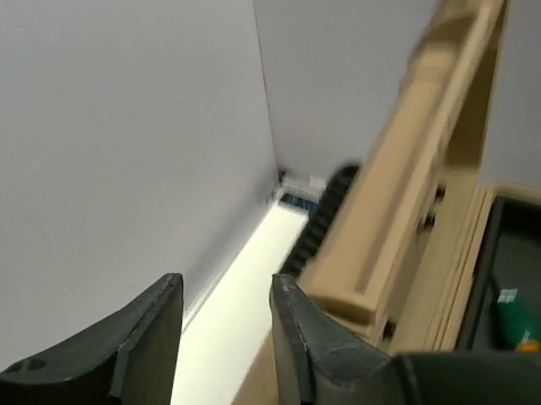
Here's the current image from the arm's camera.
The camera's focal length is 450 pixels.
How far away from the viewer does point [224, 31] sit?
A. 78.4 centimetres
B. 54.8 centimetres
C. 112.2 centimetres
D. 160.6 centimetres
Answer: B
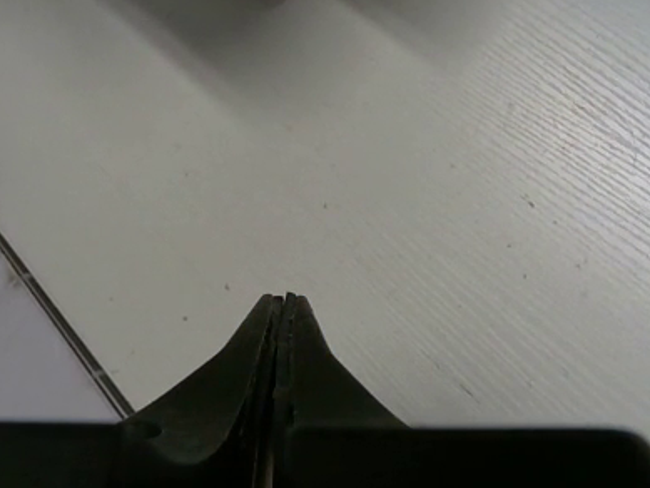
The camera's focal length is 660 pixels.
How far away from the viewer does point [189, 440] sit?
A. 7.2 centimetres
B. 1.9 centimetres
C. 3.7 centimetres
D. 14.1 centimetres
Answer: A
